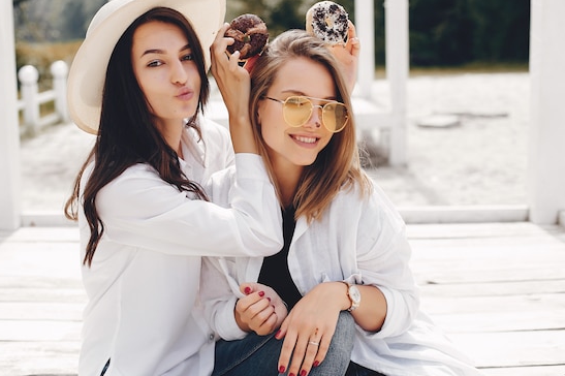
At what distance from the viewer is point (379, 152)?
7.48 m

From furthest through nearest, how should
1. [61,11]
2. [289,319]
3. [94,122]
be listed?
[61,11] > [94,122] > [289,319]

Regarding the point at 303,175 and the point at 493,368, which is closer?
the point at 303,175

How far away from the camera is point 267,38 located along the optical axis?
1.92m

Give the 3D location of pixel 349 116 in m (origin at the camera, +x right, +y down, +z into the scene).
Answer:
(0.15, -0.16, 1.83)

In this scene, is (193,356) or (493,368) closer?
(193,356)

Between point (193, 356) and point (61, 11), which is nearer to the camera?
point (193, 356)

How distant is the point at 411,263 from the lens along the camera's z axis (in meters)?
3.36

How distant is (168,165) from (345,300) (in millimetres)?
499

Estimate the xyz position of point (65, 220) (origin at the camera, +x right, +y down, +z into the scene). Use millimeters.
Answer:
(-1083, 162, 4071)

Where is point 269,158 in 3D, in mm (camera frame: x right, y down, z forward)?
(-32, -69, 1929)

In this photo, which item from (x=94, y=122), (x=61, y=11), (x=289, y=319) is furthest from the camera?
(x=61, y=11)

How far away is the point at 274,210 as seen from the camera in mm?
1800

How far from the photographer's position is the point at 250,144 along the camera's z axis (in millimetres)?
1834

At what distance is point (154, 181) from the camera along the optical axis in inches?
70.4

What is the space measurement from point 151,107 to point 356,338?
706 millimetres

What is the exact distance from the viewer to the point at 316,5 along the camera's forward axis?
1961mm

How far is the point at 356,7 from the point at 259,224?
605cm

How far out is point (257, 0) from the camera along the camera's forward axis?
640 inches

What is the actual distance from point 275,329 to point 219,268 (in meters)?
0.23

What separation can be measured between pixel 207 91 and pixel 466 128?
7016 millimetres

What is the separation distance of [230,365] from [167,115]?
59 centimetres

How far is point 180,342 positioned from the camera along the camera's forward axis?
1.89 m
